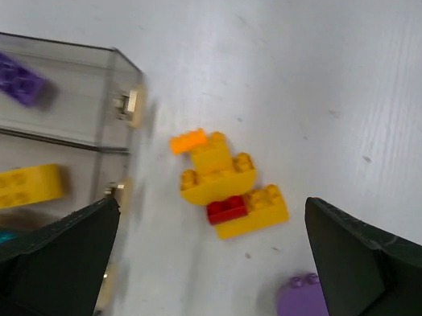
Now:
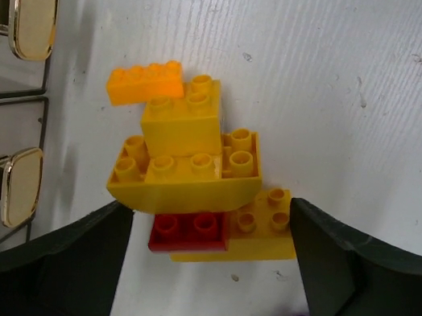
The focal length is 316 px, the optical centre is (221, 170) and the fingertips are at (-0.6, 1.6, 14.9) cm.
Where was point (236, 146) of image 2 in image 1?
[240, 159]
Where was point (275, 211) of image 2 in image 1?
[271, 193]
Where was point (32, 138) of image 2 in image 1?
[120, 177]
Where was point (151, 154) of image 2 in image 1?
[198, 173]
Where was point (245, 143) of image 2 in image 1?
[244, 157]
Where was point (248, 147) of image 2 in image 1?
[246, 158]
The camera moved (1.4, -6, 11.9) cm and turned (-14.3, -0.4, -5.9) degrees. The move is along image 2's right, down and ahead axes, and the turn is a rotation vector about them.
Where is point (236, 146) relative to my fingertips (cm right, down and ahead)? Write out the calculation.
In image 1: (240, 159)
Lens distortion: small
Without the rotation = (240, 159) rotated by (14.3, 0.4, 5.9) degrees = (248, 80)
Shift in y = 80 - 146 = -66 px
Pixels from centre = 80 - 170 = -90 px
Depth = (focal length × move down - pixels from centre × move ahead) / shift = (316 × (-6) - (-90) × 11.9) / (-66) = (-1896 - (-1071)) / (-66) = -825 / (-66) = 12.5 cm
Right of the camera = (x - centre x) × depth / focal length = (236 - 221) × 12.5 / 316 = 0.6 cm
Down from the camera = (y - centre y) × depth / focal length = (146 - 170) × 12.5 / 316 = -0.9 cm
Offset = (right, down, depth) - fingertips = (0.6, -0.9, 12.5) - (-0.6, 1.6, 14.9) = (1.2, -2.5, -2.4) cm
Would the fingertips close on that exact spot? no
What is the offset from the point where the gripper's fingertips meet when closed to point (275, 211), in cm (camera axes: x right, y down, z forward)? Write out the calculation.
In image 1: (271, 193)
Lens distortion: small
Without the rotation = (271, 193) rotated by (14.3, 0.4, 5.9) degrees = (275, 119)
Shift in y = 119 - 211 = -92 px
Pixels from centre = 119 - 170 = -51 px
Depth = (focal length × move down - pixels from centre × move ahead) / shift = (316 × (-6) - (-51) × 11.9) / (-92) = (-1896 - (-606.9)) / (-92) = -1289.1 / (-92) = 14.0 cm
Right of the camera = (x - centre x) × depth / focal length = (275 - 221) × 14.0 / 316 = 2.4 cm
Down from the camera = (y - centre y) × depth / focal length = (211 - 170) × 14.0 / 316 = 1.8 cm
Offset = (right, down, depth) - fingertips = (2.4, 1.8, 14.0) - (-0.6, 1.6, 14.9) = (3.0, 0.2, -0.9) cm
Would the fingertips close on that exact spot? maybe
